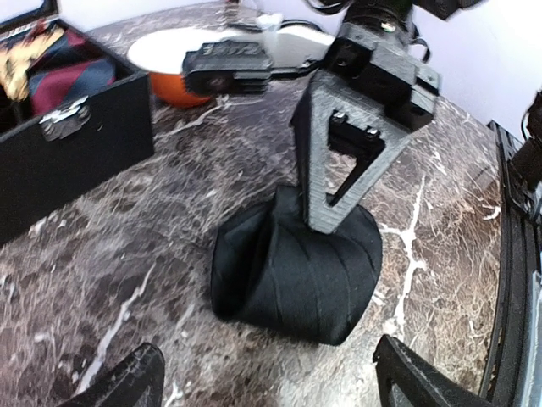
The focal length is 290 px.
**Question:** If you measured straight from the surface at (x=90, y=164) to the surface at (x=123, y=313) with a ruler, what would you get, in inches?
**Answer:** 4.2in

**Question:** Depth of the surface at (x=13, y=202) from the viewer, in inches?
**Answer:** 5.5in

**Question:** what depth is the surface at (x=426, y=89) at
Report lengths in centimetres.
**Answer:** 13.0cm

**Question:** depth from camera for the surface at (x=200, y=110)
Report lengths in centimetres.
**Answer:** 27.8cm

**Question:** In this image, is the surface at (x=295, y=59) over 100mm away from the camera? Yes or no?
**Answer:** yes

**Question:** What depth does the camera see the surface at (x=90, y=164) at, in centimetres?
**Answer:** 18.0cm

